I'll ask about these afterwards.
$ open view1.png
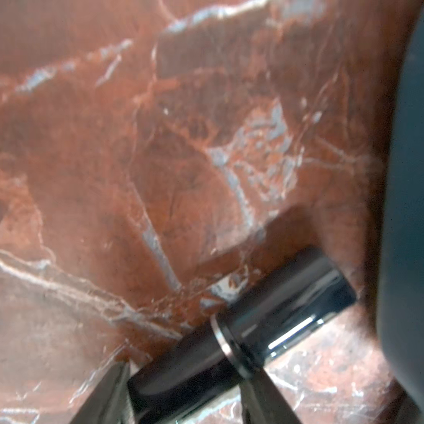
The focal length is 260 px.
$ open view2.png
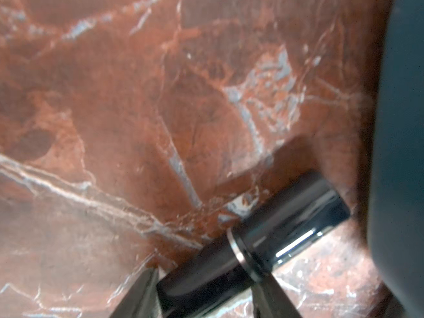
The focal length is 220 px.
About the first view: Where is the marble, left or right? left
